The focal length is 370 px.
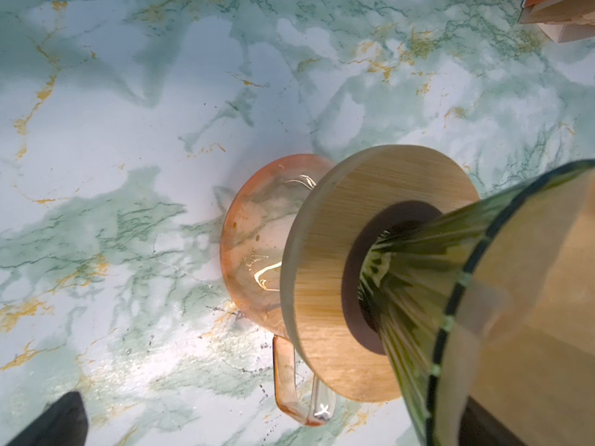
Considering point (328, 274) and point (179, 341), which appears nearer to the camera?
point (328, 274)

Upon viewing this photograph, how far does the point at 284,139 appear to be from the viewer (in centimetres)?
22.8

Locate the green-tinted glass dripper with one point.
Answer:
(419, 287)

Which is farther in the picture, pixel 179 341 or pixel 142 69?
pixel 179 341

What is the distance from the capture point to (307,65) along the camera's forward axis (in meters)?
0.227

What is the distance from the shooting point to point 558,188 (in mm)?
83

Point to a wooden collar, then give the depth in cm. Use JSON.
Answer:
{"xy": [325, 259], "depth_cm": 13.5}

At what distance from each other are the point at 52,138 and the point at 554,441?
0.229m

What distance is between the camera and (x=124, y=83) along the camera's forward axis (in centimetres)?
18.0

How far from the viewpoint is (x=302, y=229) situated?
13.1 cm

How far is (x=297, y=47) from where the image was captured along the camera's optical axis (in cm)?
22.2

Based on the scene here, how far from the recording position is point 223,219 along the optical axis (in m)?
0.215

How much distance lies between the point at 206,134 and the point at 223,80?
0.100ft

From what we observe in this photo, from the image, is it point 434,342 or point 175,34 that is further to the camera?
point 175,34

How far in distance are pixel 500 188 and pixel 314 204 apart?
25.5cm

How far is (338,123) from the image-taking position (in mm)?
244

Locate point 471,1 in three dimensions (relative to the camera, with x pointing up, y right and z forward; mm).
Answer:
(155, 128, 278)

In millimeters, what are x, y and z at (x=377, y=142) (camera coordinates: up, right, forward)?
(54, 55, 261)

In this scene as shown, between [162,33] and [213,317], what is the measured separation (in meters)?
0.156
